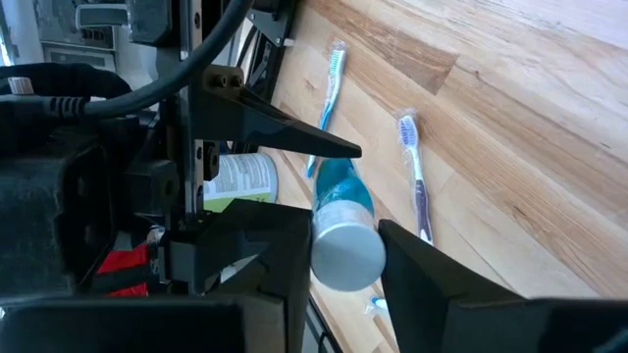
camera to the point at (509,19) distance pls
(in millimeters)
245 mm
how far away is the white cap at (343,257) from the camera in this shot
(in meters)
0.093 m
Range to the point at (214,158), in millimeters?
184 mm
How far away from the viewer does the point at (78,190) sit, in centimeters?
10.2 cm
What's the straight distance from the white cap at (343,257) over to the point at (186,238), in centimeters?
9.4 cm
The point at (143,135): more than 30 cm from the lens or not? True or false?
false
